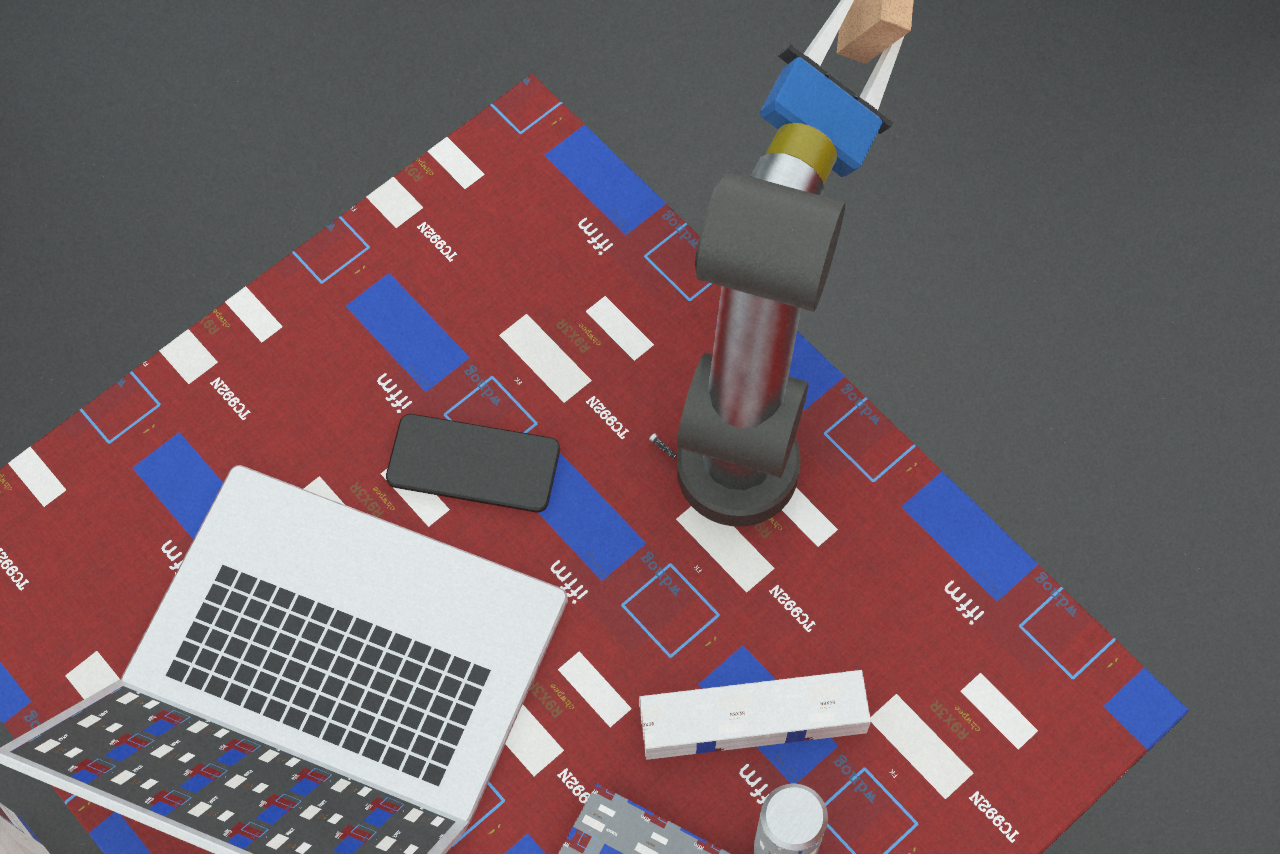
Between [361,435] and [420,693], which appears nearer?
[420,693]

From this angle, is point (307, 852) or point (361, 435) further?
point (361, 435)

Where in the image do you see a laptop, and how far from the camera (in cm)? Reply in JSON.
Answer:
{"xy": [308, 685], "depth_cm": 172.1}

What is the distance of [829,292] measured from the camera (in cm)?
276.7

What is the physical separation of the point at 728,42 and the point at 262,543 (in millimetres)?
1423

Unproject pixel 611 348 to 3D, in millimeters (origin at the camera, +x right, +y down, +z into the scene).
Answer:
(-27, -74, 1863)

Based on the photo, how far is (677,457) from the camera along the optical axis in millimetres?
1784

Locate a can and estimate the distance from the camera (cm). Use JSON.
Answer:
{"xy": [791, 821], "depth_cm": 154.9}

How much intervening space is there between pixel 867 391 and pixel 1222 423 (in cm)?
48.3

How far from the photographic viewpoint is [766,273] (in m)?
1.461

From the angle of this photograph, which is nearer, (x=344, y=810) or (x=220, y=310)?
(x=344, y=810)

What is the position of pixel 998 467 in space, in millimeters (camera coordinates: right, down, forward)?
(484, 55, 2659)

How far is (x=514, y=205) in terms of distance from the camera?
192.6 cm

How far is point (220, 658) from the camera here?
173.3 cm

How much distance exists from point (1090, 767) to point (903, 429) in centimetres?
102.5

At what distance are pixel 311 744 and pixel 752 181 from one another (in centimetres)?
62.9

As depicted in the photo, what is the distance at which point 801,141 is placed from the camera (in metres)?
1.744

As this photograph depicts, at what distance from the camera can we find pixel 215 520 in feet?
5.856

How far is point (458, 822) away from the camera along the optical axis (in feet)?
5.466
